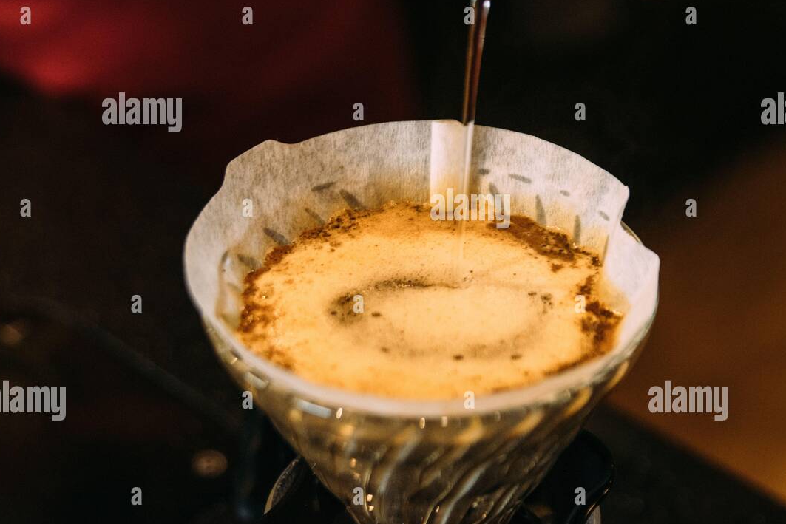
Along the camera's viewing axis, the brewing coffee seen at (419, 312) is 12.5 in out.
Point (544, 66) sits 19.5 in from the camera.
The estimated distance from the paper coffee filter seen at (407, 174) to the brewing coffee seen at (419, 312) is 2.2 in.
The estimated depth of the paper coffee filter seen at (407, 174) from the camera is 14.2 in.
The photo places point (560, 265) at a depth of 13.4 in.
